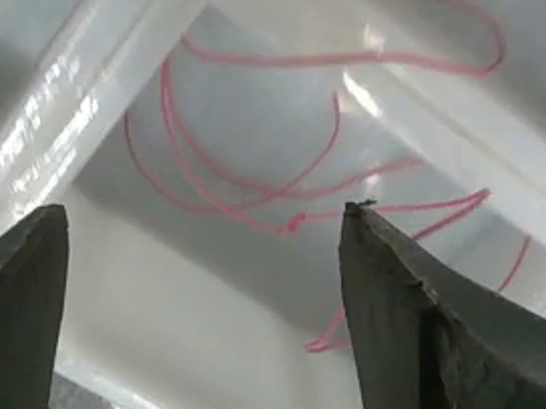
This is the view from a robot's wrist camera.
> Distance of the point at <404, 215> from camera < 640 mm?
Yes
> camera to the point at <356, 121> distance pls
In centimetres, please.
About 27.0 cm
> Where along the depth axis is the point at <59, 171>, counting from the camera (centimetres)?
About 18.7 cm
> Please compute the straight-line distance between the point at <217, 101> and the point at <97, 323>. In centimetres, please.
About 8.4 cm
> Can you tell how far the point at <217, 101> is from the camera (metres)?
About 0.262 m
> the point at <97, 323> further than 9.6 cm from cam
Yes
